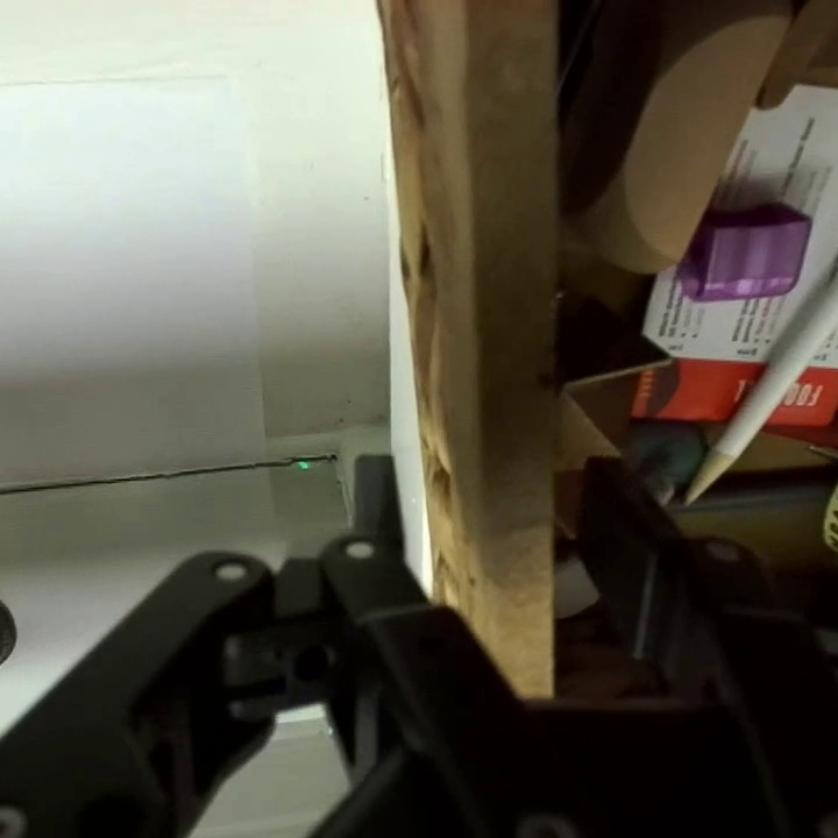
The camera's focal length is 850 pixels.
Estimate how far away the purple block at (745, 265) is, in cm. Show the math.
Actual size ≈ 2.1 cm
Edges: (741, 208), (748, 299)
Size in the image = sqrt((748 - 741)^2 + (299 - 208)^2) = 91 px
Depth = focal length * actual size / size in the image = 850 * 2.1 / 91 = 19.6 cm
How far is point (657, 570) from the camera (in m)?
0.132
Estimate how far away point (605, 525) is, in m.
0.156
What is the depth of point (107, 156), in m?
0.410
